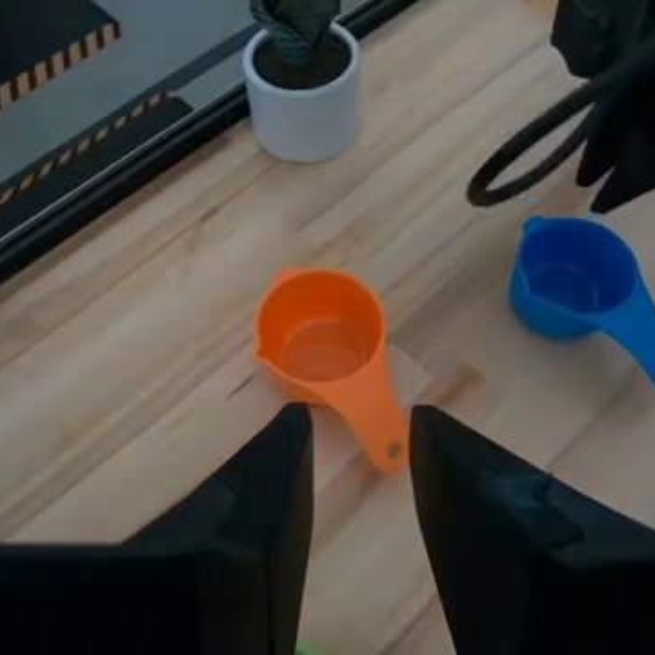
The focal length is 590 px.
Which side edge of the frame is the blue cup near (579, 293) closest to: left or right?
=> right
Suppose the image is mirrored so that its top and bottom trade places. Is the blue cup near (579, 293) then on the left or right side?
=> right
